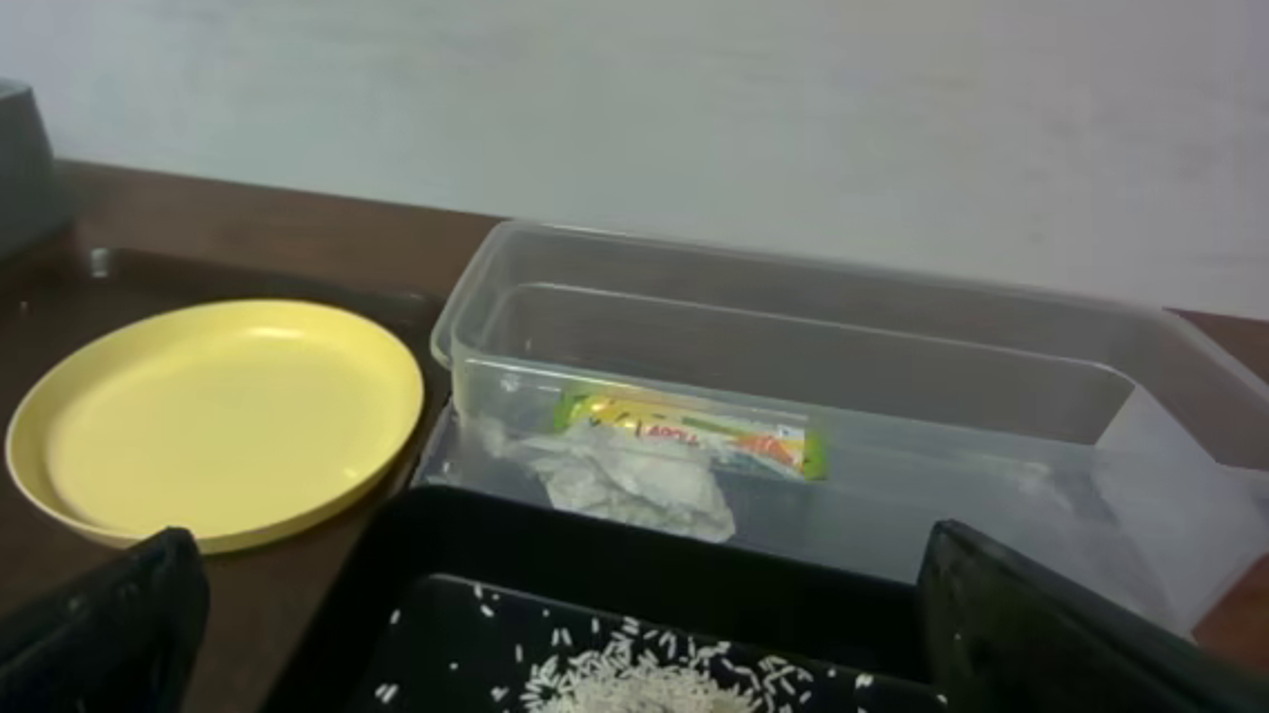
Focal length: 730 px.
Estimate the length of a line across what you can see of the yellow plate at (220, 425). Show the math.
Actual size: about 17.8 cm
Opposite edges: (10, 426), (412, 426)
Size in the image = 412 - 10 = 402 px
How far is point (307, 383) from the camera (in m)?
0.393
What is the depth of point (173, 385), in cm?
38.3
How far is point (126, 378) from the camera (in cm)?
38.0
